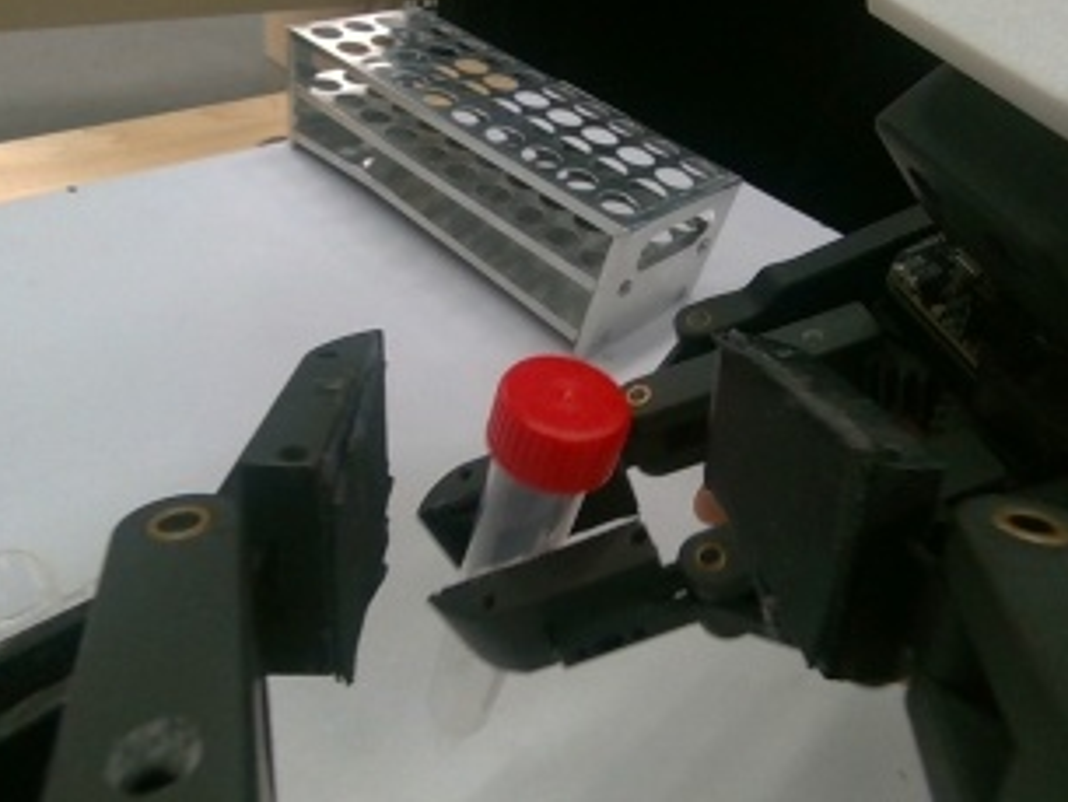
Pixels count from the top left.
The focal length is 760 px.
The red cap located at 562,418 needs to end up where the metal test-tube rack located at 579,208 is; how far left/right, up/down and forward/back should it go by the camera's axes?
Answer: 34 mm to the right; 81 mm up; 220 mm forward.
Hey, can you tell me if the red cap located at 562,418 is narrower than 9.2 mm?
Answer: No.
